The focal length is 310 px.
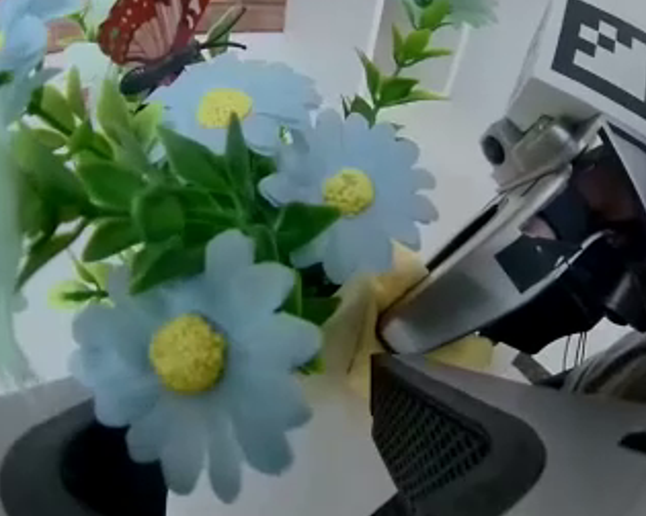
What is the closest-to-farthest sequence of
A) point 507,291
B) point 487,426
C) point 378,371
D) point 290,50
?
point 487,426
point 378,371
point 507,291
point 290,50

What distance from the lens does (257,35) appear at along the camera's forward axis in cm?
48.2

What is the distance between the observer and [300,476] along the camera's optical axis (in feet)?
0.452

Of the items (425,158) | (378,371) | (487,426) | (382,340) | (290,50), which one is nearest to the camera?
(487,426)

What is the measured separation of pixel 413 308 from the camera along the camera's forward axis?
0.442 ft

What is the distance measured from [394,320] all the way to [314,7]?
540 mm

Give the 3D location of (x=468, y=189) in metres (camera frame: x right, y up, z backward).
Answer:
(0.183, 0.081, -0.368)

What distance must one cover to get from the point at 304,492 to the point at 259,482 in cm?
2.1

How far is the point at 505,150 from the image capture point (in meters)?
0.152

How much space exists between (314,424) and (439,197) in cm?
27.3

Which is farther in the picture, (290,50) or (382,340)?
(290,50)

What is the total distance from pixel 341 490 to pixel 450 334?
0.298ft

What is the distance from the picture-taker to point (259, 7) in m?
0.507

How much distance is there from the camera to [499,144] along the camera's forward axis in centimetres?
15.7

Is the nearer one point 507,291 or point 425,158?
point 507,291

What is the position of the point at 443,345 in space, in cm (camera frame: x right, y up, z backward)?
(5.3, -3.9, -13.5)

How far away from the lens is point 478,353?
163mm

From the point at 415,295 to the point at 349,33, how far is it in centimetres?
45.1

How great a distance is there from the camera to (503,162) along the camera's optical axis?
0.160 meters

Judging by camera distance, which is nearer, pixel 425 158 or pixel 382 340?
pixel 382 340

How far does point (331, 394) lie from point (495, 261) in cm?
10.8

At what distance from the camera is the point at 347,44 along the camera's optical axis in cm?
41.6

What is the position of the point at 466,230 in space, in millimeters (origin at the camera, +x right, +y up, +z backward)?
(90, 15, -189)
